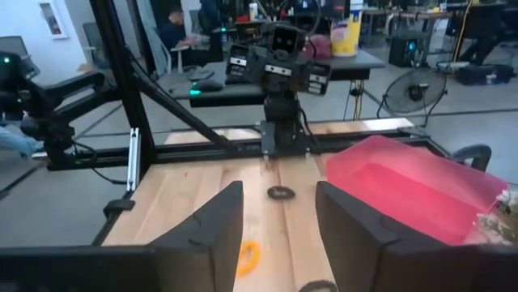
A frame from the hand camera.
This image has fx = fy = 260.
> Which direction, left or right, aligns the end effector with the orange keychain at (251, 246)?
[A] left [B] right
[A]
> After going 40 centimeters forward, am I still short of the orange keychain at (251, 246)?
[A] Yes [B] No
[B]
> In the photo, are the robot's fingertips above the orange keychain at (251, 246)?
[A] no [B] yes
[B]
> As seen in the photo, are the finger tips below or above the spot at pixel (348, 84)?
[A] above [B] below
[B]
